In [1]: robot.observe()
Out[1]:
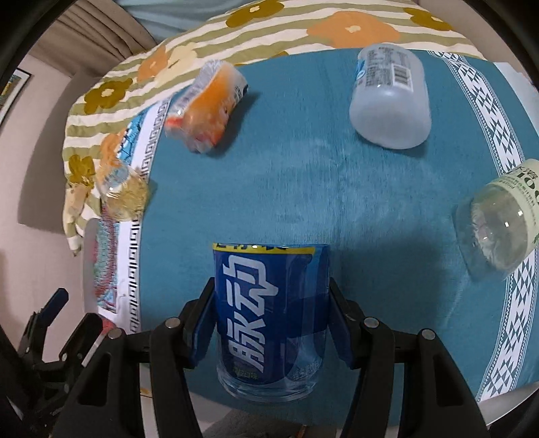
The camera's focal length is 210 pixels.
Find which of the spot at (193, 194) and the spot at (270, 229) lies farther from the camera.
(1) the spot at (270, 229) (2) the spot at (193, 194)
(2)
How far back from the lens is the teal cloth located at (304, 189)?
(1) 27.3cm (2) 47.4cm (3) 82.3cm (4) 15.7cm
(4)
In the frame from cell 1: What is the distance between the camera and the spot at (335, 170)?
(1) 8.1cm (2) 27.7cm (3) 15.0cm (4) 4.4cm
(3)
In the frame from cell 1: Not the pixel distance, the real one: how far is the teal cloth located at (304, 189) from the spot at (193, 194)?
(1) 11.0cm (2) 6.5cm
(1)
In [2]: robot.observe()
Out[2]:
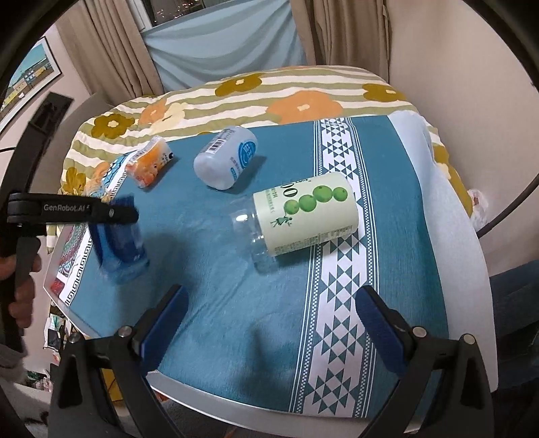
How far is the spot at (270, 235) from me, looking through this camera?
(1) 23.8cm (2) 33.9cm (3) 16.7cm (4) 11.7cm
(3)
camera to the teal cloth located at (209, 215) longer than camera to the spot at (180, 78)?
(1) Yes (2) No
(2)
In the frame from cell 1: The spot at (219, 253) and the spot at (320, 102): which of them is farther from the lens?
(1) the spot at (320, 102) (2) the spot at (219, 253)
(1)
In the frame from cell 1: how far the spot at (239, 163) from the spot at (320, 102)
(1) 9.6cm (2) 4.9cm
(1)
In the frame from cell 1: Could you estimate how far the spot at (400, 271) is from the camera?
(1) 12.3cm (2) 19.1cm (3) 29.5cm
(1)
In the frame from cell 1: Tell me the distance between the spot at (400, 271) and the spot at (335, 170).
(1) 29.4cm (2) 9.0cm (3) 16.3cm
(2)
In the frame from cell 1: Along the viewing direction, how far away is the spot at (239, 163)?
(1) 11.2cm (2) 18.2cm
(2)
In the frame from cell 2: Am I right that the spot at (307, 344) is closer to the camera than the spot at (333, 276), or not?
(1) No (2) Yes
(2)
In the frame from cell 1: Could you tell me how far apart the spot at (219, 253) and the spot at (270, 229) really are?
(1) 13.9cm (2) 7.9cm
(2)
